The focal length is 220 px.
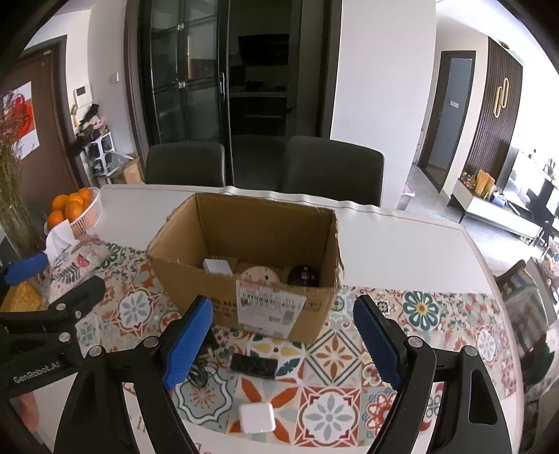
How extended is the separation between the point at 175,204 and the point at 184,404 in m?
0.528

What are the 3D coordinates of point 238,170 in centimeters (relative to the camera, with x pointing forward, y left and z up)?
(229.4, 49.8, 78.8)

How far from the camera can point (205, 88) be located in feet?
3.936

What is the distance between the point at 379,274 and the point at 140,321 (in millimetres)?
484

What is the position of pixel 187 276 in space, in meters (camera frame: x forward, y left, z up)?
(0.234, 0.112, -0.043)

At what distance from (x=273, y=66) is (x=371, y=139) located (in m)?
2.306

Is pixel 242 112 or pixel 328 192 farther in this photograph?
pixel 242 112

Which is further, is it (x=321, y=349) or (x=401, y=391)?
(x=321, y=349)

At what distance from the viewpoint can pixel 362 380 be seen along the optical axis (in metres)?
0.264

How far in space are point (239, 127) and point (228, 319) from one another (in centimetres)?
339.1

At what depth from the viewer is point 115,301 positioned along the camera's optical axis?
12.99 inches

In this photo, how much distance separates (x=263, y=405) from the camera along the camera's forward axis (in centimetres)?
21.8

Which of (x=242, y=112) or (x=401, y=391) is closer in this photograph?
(x=401, y=391)

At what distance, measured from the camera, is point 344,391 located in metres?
0.253

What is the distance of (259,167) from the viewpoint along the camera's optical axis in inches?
92.47

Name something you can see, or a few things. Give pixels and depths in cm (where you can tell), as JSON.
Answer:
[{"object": "tiled mat", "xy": [429, 314], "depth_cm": 34.2}, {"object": "white block", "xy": [217, 267]}, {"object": "white charger", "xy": [256, 417], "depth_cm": 20.4}, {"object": "black remote", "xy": [253, 364], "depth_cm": 26.1}, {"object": "round tan disc", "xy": [260, 276]}]

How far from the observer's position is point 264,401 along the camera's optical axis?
24.2 cm

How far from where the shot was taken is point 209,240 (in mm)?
399
